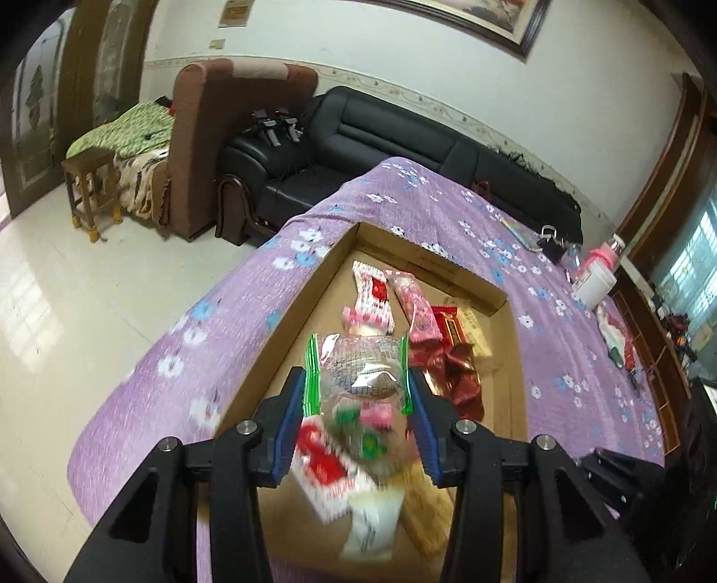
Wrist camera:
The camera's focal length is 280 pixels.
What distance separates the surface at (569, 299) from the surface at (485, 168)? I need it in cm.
112.7 centimetres
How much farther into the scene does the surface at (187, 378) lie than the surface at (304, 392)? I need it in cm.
3.7 centimetres
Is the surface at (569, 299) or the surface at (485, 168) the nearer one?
The surface at (569, 299)
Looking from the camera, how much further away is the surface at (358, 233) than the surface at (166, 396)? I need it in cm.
16.6 centimetres
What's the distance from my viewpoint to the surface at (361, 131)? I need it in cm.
133.8 centimetres
